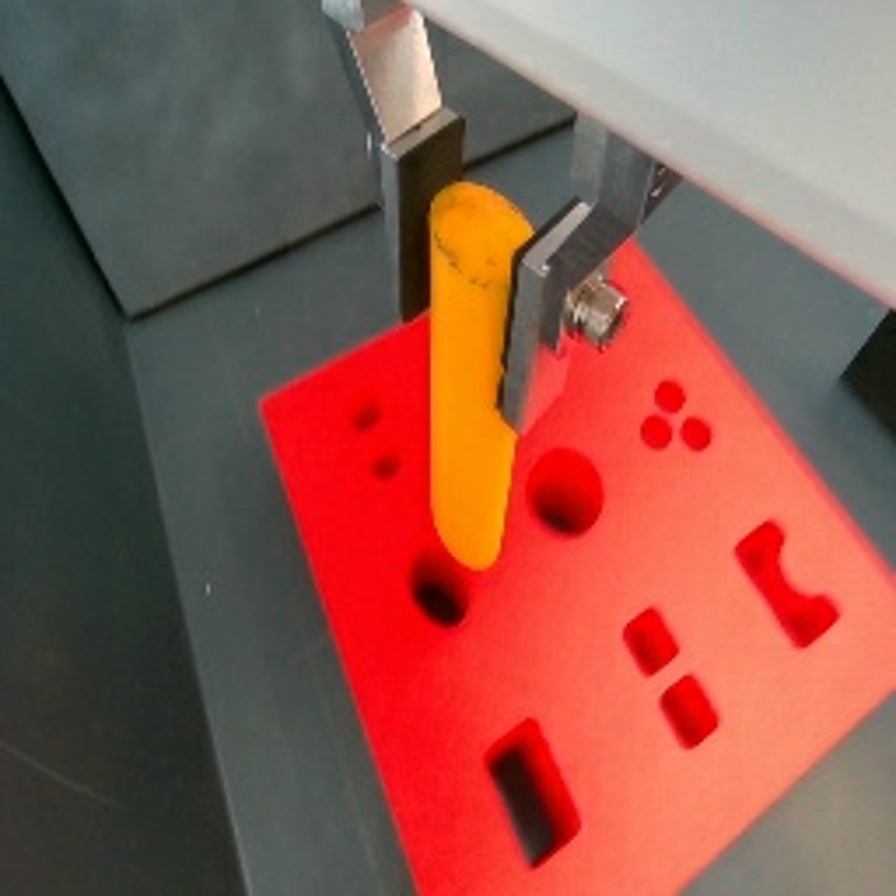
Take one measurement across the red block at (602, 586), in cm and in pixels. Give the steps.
Physical size ≈ 23.4 cm
Opposite edges: (348, 675), (834, 506)
Size in the image = sqrt((834 - 348)^2 + (675 - 506)^2) = 515 px
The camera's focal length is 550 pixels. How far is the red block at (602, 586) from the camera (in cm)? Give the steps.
Depth = focal length * physical size / size in the image = 550 * 23.4 / 515 = 25.0 cm
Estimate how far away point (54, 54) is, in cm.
33.1
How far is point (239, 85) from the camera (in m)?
0.367
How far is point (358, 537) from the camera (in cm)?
25.4
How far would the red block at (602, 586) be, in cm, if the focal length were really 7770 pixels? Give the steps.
Depth = focal length * physical size / size in the image = 7770 * 23.4 / 515 = 353.0 cm
